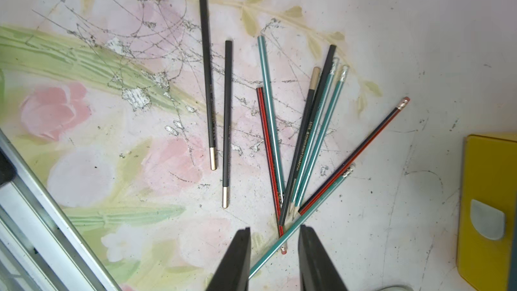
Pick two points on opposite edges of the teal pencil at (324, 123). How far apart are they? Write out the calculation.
Actual size ≈ 16.7 cm
Endpoints: (296, 205), (345, 65)
Size in the image = √((345 - 296)² + (205 - 65)²) = 148 px
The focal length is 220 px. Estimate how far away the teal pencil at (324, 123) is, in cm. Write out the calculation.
Depth = focal length × actual size / size in the image = 220 × 16.7 / 148 = 24.8 cm
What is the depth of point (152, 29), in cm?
22.8
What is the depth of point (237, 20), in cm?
23.9
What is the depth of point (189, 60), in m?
0.236
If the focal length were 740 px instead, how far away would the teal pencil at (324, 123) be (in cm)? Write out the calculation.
Depth = focal length × actual size / size in the image = 740 × 16.7 / 148 = 83.5 cm
